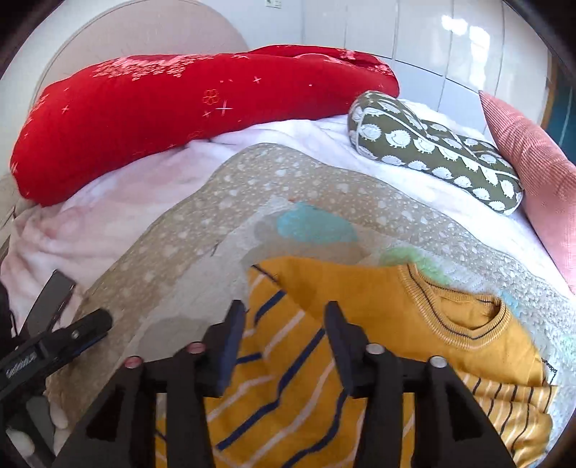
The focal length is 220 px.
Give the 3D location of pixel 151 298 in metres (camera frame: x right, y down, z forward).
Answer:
(-0.133, 0.049, 0.189)

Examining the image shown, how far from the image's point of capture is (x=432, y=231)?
0.240 metres

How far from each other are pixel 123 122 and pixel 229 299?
0.385m

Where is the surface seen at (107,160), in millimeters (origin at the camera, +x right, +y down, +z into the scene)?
(-361, -180, 320)

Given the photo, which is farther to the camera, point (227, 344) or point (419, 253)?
point (419, 253)

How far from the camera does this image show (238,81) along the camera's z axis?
0.326 metres

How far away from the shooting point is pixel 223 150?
1.170 ft

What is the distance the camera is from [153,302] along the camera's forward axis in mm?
187

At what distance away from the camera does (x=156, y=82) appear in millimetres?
264

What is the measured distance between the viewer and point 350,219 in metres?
0.255

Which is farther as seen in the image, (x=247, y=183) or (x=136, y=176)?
(x=136, y=176)

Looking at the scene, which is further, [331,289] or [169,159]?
[169,159]

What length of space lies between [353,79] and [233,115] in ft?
1.210

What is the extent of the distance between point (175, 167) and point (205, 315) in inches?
12.03

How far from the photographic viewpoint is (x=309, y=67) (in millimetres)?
385

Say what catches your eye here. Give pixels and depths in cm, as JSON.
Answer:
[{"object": "green hedgehog-print bolster", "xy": [432, 144], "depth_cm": 29.0}, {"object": "ribbed collar", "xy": [464, 317], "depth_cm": 16.0}, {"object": "beige dotted quilt", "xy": [252, 187], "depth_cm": 29.3}, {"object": "small yellow sweater", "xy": [360, 306], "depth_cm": 17.8}, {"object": "striped sleeve", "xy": [281, 364], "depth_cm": 14.2}, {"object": "red pillow", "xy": [180, 104], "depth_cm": 31.0}]

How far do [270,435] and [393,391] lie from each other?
10.9cm

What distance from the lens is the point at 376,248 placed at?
23.2cm
